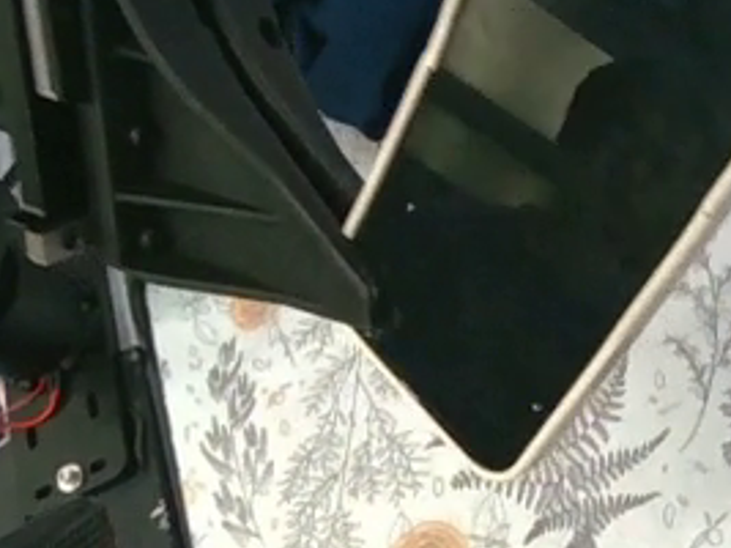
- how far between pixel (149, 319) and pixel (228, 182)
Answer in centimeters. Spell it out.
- Thirty-four centimetres.
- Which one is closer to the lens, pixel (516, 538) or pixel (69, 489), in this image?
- Pixel (516, 538).
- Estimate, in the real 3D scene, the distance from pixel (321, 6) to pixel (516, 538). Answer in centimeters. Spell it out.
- Twenty-nine centimetres.
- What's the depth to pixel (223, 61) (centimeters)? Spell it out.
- Thirty-one centimetres.
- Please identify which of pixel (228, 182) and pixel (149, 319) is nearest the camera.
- Pixel (228, 182).
